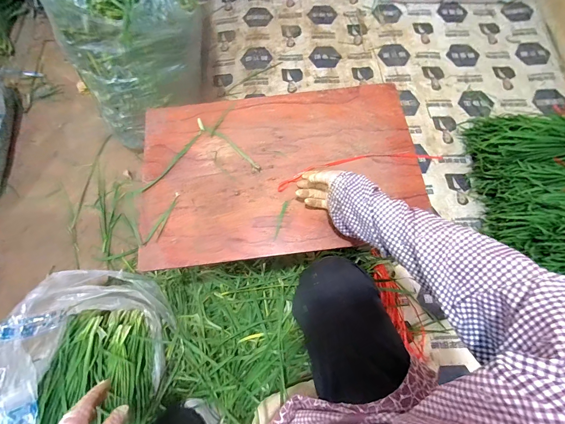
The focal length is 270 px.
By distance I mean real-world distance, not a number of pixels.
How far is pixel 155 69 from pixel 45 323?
0.678 metres

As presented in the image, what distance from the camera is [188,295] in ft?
2.581

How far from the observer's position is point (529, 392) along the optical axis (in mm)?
204

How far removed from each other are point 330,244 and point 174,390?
0.556m

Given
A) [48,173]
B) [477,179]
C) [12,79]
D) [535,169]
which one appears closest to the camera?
[535,169]

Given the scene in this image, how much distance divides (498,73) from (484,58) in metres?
0.086

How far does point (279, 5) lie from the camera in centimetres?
123.3

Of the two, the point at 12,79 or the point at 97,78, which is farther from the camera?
the point at 12,79

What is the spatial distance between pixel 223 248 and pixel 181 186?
170 mm

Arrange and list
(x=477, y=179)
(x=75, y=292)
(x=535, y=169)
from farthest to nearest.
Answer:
(x=477, y=179), (x=535, y=169), (x=75, y=292)

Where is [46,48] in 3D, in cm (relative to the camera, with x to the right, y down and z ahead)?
(-109.2, -75.6, 126.1)

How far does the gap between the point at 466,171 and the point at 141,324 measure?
115.0cm

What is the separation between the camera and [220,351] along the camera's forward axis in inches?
27.47

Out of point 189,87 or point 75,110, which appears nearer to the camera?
point 189,87

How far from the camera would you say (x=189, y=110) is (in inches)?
25.88

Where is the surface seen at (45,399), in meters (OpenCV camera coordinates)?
(-0.557, 0.442, 0.642)

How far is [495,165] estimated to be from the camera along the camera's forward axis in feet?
2.848

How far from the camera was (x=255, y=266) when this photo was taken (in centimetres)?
75.5

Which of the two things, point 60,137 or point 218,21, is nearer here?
point 60,137

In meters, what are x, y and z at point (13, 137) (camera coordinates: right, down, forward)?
(-1.091, -0.304, 1.105)

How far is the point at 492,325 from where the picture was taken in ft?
1.037

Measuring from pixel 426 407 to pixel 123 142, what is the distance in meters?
1.162

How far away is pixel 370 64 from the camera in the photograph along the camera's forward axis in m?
1.109
